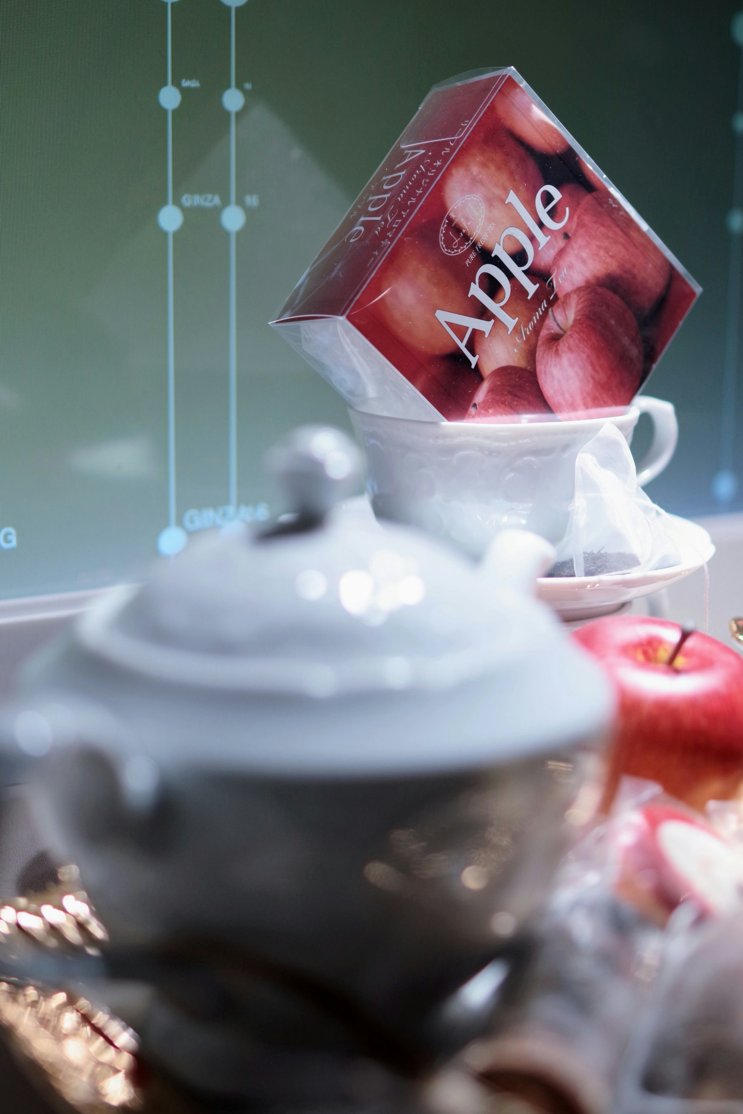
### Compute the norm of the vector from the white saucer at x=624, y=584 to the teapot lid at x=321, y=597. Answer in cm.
19

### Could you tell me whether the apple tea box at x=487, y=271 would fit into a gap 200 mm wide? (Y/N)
Y.

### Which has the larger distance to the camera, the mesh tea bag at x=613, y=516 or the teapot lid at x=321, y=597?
mesh tea bag

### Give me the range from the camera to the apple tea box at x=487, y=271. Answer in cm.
48

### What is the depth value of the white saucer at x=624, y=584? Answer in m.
0.49

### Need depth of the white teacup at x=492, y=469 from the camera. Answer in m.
0.49

